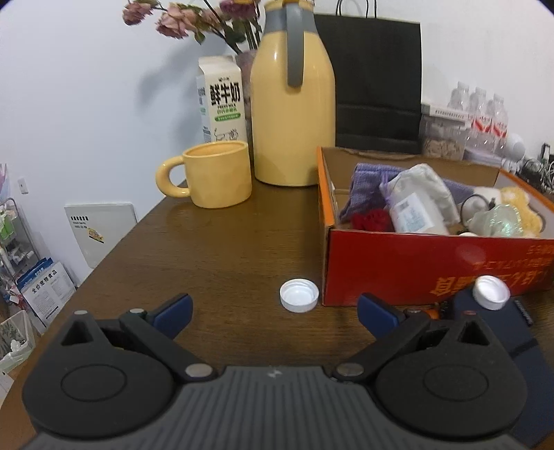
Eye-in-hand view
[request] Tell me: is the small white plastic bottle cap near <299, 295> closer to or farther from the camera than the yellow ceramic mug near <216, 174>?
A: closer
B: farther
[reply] A: closer
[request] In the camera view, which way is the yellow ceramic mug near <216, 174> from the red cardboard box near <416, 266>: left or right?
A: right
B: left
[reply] B: left
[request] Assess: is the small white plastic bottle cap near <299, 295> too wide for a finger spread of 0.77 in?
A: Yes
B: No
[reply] A: Yes
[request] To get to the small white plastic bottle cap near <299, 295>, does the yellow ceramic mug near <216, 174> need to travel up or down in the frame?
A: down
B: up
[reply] A: down
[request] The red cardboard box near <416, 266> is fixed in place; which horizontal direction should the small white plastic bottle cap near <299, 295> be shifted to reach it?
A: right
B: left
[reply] A: right
